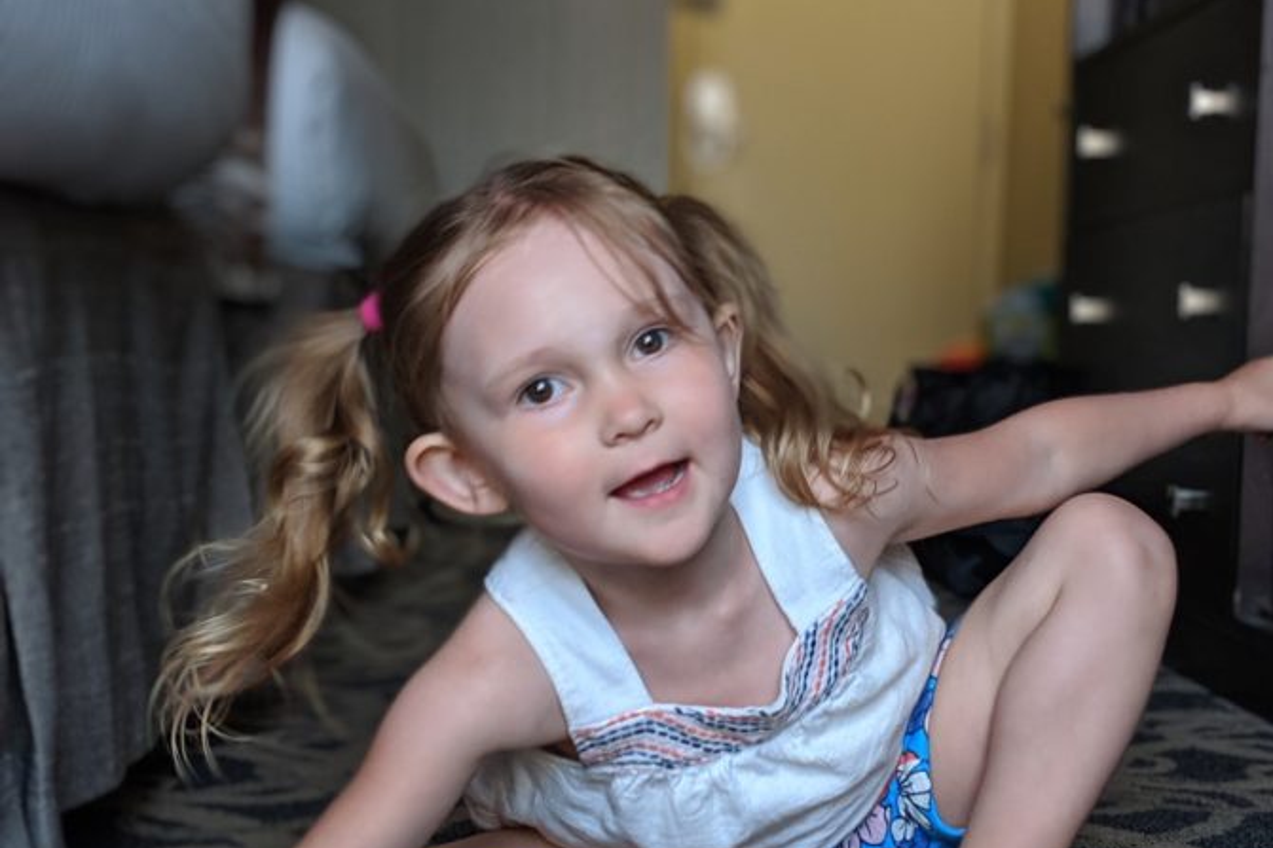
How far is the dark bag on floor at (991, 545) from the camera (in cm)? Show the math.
Endpoints: (1017, 359), (947, 612)
Real size ≈ 21.8 cm
Size in pixels = sqrt((1017 - 947)^2 + (612 - 359)^2) = 263 px
Focal length ≈ 1870 px
Depth = focal length * real size / size in pixels = 1870 * 21.8 / 263 = 155.0 cm
